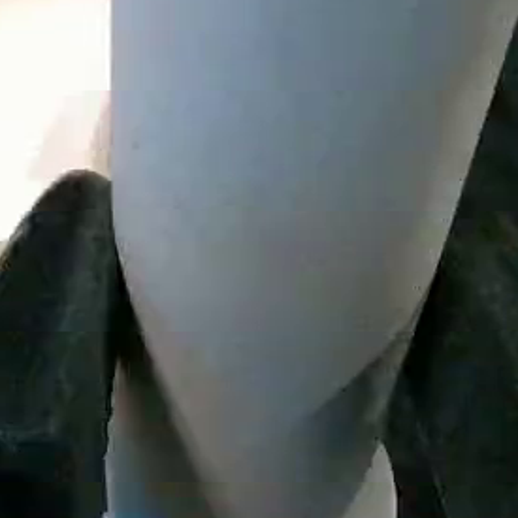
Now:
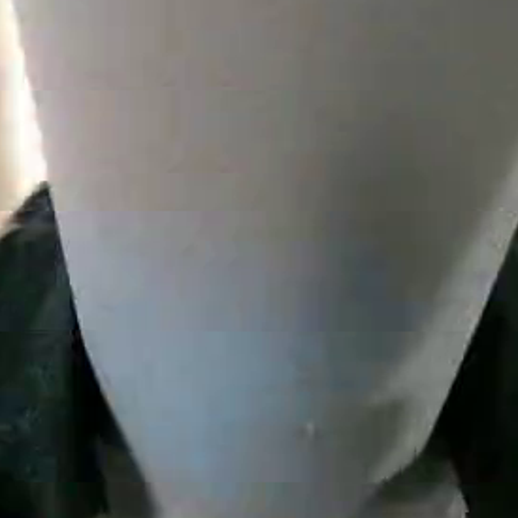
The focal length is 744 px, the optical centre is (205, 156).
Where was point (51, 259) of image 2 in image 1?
on the gripper
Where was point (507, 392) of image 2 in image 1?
on the gripper
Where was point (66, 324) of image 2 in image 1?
on the gripper
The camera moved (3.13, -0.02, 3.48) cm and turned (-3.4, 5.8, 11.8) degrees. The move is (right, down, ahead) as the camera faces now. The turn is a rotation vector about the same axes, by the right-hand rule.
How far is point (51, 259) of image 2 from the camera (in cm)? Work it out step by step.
In image 1: it moves with the camera, so can't triangulate
Estimated depth ≈ 7.5 cm
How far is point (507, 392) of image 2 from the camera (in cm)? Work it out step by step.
In image 1: it moves with the camera, so can't triangulate
Estimated depth ≈ 7.1 cm
